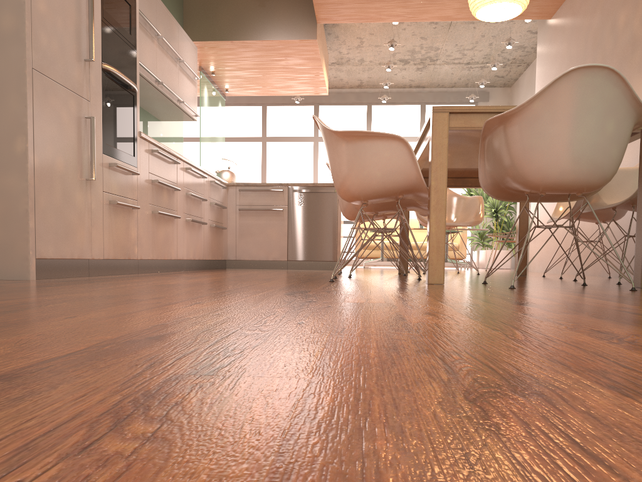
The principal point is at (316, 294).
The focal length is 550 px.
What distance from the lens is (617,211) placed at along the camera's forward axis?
12.5ft

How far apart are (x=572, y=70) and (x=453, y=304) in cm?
132

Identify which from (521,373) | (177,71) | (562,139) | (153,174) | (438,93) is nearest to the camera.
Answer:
(521,373)

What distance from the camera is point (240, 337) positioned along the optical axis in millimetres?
744

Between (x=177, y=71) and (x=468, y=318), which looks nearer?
(x=468, y=318)

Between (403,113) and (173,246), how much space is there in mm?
7650

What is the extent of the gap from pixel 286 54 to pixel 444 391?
7068 millimetres

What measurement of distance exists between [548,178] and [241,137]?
9.29 metres

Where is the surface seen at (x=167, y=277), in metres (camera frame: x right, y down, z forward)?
(-0.79, -0.09, 2.93)

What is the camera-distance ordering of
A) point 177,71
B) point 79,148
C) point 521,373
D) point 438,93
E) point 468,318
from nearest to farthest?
1. point 521,373
2. point 468,318
3. point 79,148
4. point 177,71
5. point 438,93

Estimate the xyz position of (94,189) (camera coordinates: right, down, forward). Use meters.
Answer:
(-1.17, -0.56, 2.92)

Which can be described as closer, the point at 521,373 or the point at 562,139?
the point at 521,373

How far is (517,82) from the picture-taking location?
32.7 ft

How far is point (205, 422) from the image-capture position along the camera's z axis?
0.36m

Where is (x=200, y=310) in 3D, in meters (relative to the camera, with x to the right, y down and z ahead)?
(-0.24, 0.03, 1.12)

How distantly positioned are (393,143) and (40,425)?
2.47m

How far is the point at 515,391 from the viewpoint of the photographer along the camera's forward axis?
1.49 feet

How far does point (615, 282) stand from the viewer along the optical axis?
3.19m

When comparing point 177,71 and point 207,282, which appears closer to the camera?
point 207,282

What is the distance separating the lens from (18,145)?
233 centimetres

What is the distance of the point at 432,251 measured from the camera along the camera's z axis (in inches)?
101

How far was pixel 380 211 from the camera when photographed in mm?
3493

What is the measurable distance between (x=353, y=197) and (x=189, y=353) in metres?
2.28
